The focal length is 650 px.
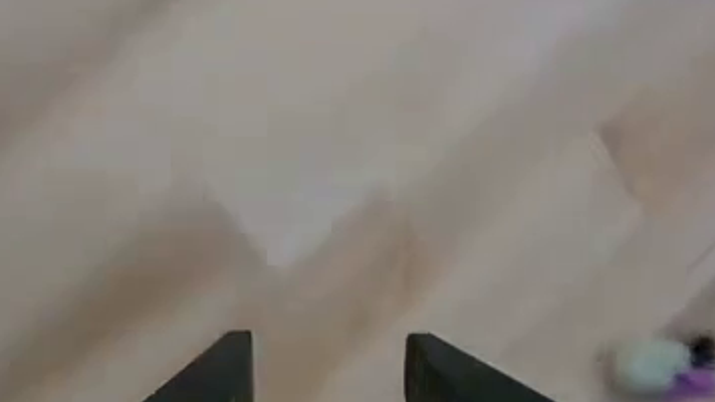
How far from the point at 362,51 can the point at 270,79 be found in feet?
0.121

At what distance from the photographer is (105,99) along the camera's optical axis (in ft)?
0.680

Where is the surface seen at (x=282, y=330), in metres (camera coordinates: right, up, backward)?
(-0.028, -0.047, -0.231)

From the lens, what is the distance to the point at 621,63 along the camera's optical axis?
290 mm

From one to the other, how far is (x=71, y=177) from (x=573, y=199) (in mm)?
197

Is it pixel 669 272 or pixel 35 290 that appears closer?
pixel 35 290

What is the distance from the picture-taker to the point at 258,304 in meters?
0.227

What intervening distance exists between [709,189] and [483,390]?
0.873 ft

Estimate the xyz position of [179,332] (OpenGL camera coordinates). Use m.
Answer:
(-0.062, -0.045, -0.216)

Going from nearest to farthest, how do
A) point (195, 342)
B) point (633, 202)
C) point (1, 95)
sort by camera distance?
point (1, 95), point (195, 342), point (633, 202)

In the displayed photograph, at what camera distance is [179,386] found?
0.079 meters

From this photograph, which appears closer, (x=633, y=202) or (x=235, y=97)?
(x=235, y=97)

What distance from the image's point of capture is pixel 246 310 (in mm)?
226

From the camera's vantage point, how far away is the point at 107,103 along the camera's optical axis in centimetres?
20.8

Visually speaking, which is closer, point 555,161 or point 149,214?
point 149,214

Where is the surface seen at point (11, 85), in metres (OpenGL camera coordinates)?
(-0.110, 0.037, -0.196)

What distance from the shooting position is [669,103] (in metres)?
0.300

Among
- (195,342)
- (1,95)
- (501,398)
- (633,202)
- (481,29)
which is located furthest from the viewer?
(633,202)

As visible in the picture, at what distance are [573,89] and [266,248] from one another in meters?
0.143

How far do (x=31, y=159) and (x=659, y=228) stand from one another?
0.255 meters

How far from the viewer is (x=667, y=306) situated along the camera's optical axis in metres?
0.300

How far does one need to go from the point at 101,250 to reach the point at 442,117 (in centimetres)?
13.5

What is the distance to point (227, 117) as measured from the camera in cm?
22.4
